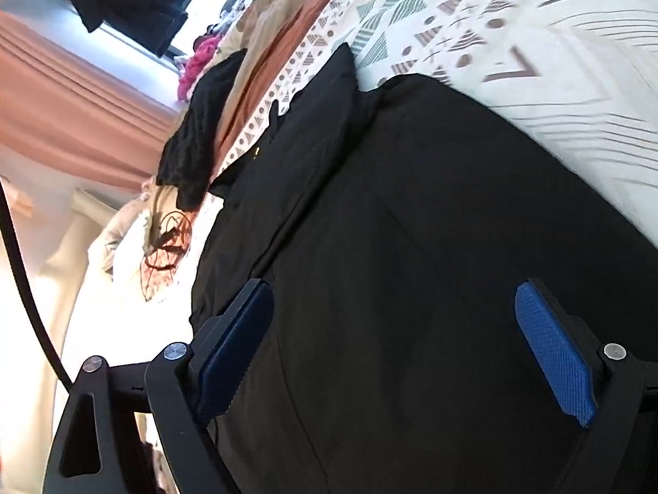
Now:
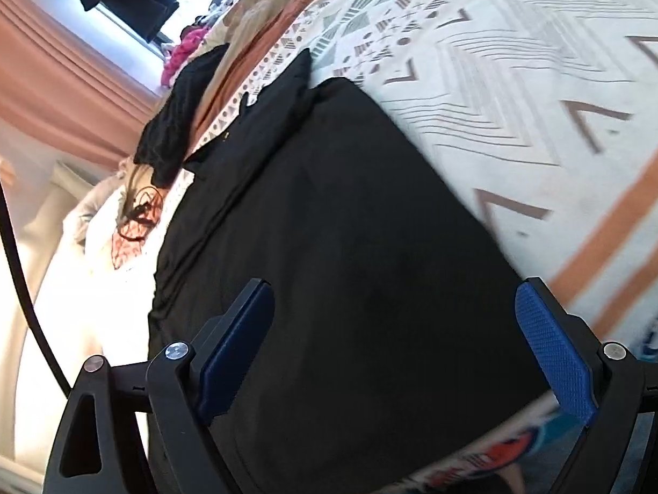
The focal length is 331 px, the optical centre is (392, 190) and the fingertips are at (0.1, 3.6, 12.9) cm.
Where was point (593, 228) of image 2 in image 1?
out of view
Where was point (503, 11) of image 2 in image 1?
out of view
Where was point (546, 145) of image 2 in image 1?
out of view
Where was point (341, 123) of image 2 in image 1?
[431, 139]
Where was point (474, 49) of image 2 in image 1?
[618, 36]
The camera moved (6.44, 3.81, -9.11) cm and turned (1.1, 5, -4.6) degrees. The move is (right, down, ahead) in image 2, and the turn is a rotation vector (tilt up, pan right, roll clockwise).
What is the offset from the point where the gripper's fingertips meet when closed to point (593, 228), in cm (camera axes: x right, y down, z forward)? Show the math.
Same point in image 1: out of view, so can't triangulate
Estimated depth ≈ 14.3 cm
Right of the camera ≈ 10.1 cm
Down from the camera ≈ 1.9 cm
Offset = (right, down, depth) - fingertips = (10.1, 1.9, 14.3) - (0.1, 3.6, 12.9) = (10.0, -1.7, 1.4) cm
Between the fingers? no
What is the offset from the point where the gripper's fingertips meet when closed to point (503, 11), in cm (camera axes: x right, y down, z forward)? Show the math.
Same point in image 1: out of view, so can't triangulate
Estimated depth ≈ 26.6 cm
Right of the camera ≈ 10.5 cm
Down from the camera ≈ -16.9 cm
Offset = (right, down, depth) - fingertips = (10.5, -16.9, 26.6) - (0.1, 3.6, 12.9) = (10.4, -20.5, 13.7) cm
Between the fingers? no
